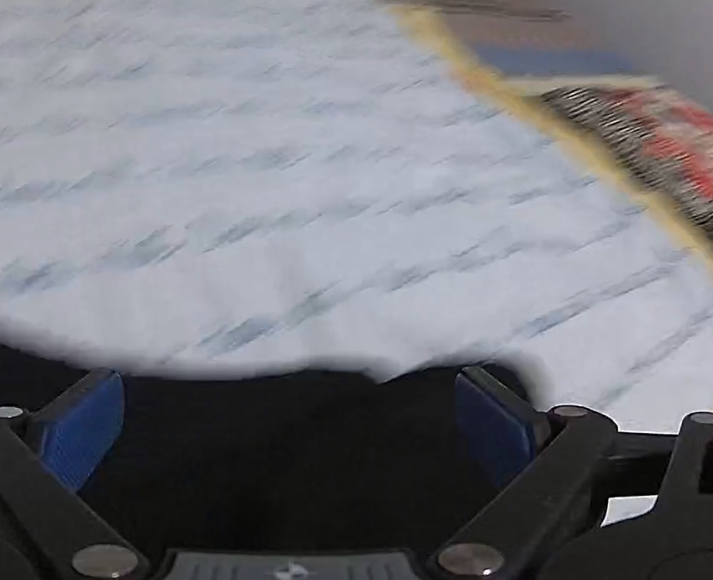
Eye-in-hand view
Operator: Find the depth of pixel (557, 20). No need to be exact. Spell it out.
Robot: One hundred forty-six centimetres
Operator: Which has the larger distance to the camera, pixel (243, 306) or pixel (41, 537)?
Robot: Pixel (243, 306)
Operator: Determine whether pixel (546, 356) is located at a distance greater than 20 centimetres from the camera.
Robot: Yes
